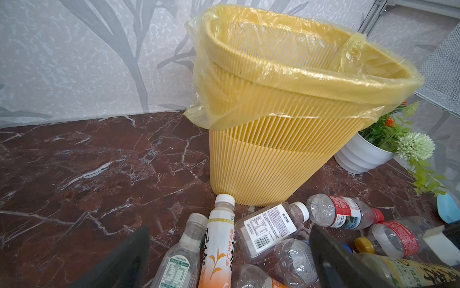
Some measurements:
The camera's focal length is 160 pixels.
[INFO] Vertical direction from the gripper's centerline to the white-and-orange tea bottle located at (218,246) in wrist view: down
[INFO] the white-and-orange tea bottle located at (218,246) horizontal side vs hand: left
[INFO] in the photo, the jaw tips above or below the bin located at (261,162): below
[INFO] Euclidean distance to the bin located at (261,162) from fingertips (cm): 16
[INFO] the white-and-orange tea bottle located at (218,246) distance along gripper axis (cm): 10
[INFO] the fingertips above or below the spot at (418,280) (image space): above
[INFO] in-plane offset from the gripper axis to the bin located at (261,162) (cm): right 5, down 4
